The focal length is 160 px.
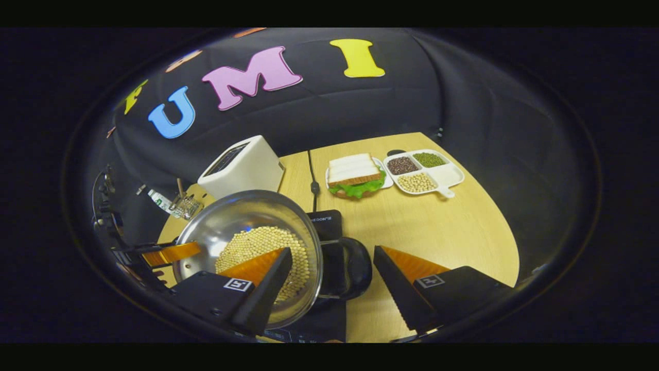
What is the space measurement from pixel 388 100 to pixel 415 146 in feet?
1.081

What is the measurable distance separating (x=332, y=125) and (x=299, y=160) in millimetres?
273

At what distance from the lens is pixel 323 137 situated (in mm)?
632

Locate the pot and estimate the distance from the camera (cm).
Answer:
(242, 216), 22.3 cm

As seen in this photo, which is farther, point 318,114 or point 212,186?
point 318,114

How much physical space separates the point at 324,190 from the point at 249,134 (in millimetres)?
527

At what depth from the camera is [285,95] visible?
0.457 metres

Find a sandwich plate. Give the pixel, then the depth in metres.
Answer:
(356,175), 0.271 metres

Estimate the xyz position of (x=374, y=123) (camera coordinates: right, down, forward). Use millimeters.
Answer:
(193, -367, 588)

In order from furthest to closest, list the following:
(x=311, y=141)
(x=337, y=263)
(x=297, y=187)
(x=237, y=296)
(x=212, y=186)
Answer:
(x=311, y=141) > (x=297, y=187) > (x=212, y=186) > (x=337, y=263) > (x=237, y=296)

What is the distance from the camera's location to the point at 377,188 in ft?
0.879

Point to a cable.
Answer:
[311, 175]

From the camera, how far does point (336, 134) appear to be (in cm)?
62.7

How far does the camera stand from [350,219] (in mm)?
253

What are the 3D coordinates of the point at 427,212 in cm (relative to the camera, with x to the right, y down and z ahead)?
(16.0, 2.7, 21.6)

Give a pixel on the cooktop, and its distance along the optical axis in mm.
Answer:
(322,219), 234 mm

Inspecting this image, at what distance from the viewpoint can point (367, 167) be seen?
27.7 cm

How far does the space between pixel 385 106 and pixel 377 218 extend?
1.880ft

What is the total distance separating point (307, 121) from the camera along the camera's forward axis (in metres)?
0.567

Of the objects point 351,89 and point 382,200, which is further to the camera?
point 351,89

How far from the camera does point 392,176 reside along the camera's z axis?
0.941ft
